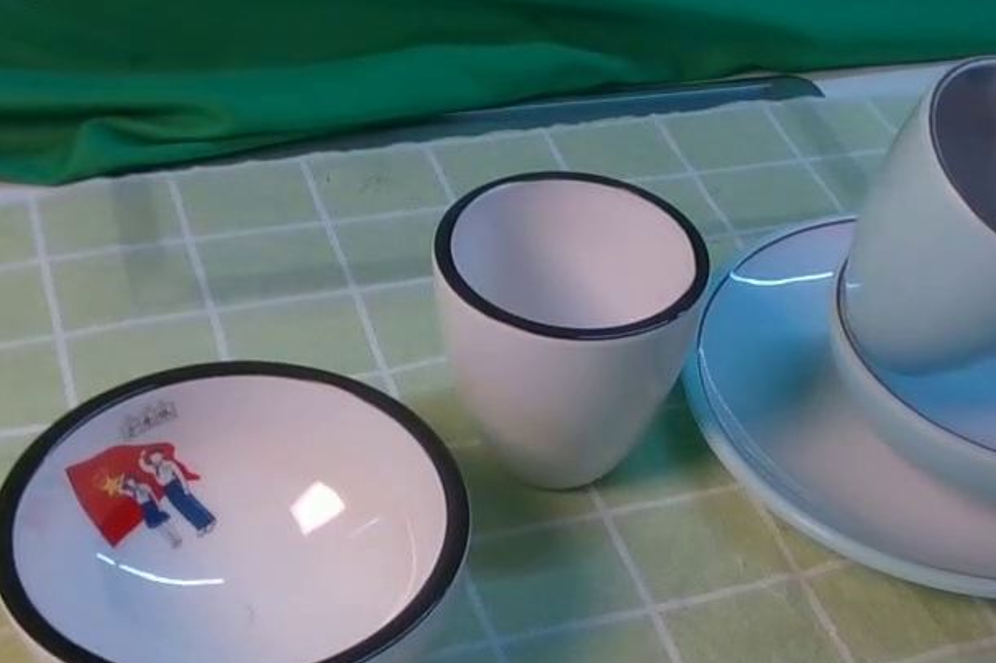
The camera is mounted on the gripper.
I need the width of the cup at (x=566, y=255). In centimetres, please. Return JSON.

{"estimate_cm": 6.9}

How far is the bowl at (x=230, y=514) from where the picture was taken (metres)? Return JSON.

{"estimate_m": 0.409}

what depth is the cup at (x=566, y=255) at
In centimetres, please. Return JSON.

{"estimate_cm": 43.8}

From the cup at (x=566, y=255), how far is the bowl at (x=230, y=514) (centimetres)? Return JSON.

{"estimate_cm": 12.3}

